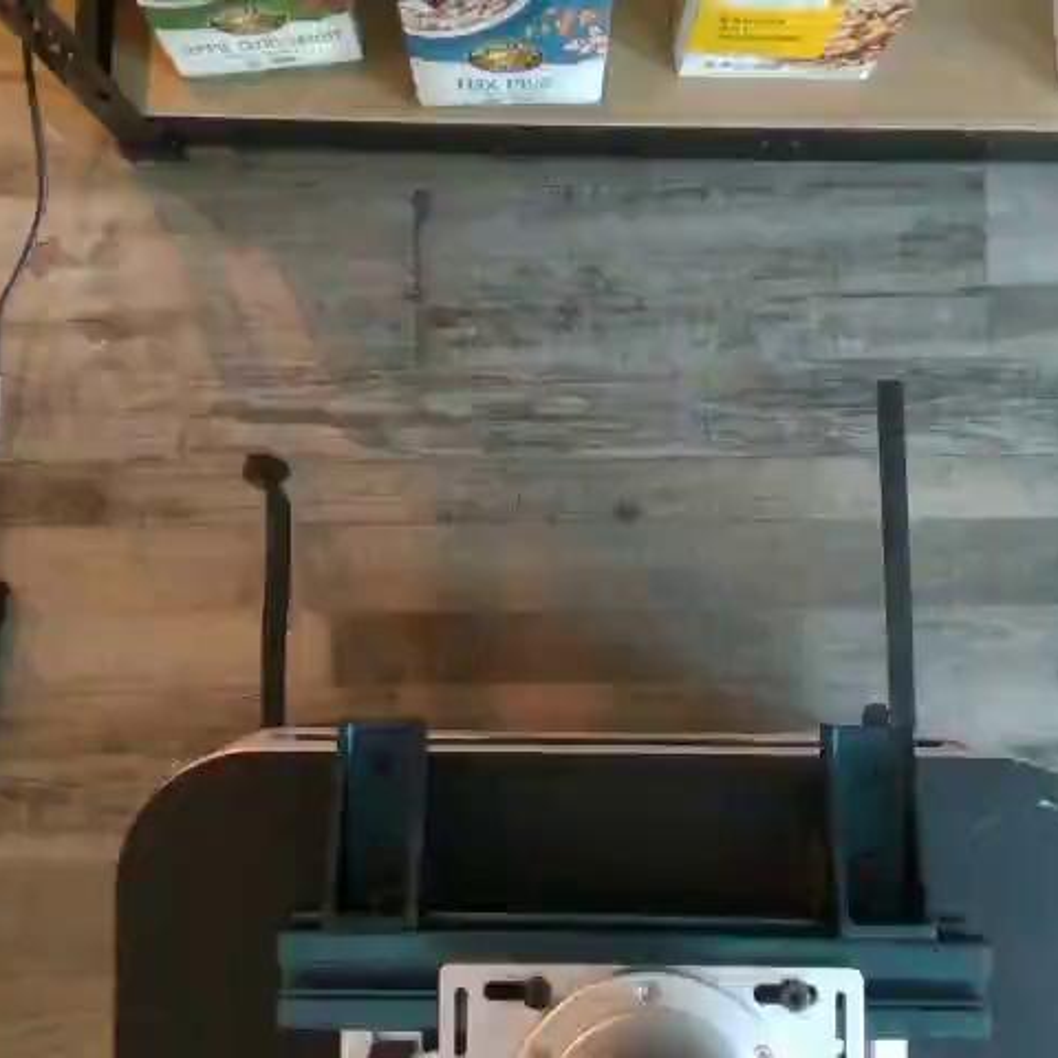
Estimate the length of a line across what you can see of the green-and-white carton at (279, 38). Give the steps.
Real span: about 13.0 cm
Edges: (155, 38), (360, 38)
Span in the image = 360 - 155 = 205 px
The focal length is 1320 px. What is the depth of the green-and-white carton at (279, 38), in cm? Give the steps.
Depth = focal length * real span / span in the image = 1320 * 13.0 / 205 = 83.7 cm
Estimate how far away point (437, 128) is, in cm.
93.5
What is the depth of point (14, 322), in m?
1.001
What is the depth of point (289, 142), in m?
0.975
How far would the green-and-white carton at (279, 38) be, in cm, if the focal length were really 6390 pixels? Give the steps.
Depth = focal length * real span / span in the image = 6390 * 13.0 / 205 = 405.2 cm
